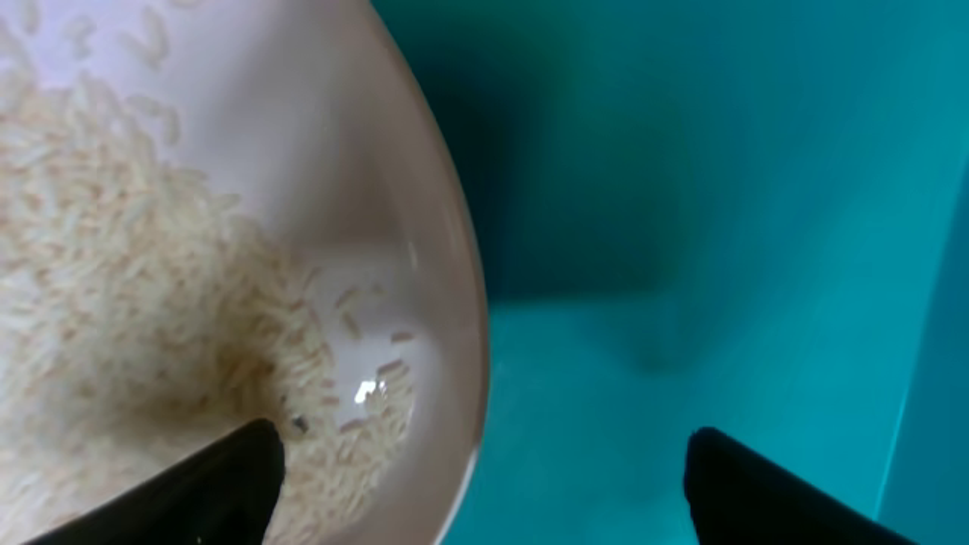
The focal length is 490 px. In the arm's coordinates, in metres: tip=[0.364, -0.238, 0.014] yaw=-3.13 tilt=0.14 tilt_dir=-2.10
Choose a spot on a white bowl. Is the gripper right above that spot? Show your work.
White bowl: pixel (283, 77)
Spot straight below the gripper: (480, 439)
Gap right in the picture: about -0.032 m
Gap up in the picture: about 0.067 m
Picture right, in the arm's axes = (cos(yaw), sin(yaw)) = (cos(-3.13), sin(-3.13)) = (-1.000, -0.012)
Picture up, in the arm's axes = (-sin(yaw), cos(yaw)) = (0.012, -1.000)
Move = gap right * picture right + gap up * picture up = -0.032 * (-1.000, -0.012) + 0.067 * (0.012, -1.000) = (0.033, -0.067) m
Goal = tip + move = (0.364, -0.238) + (0.033, -0.067) = (0.397, -0.305) m
Distance to move = sqrt(0.033^2 + (-0.067)^2) = 0.075 m
Lined up (within 0.02 m)? 0.075 >= 0.02, so no
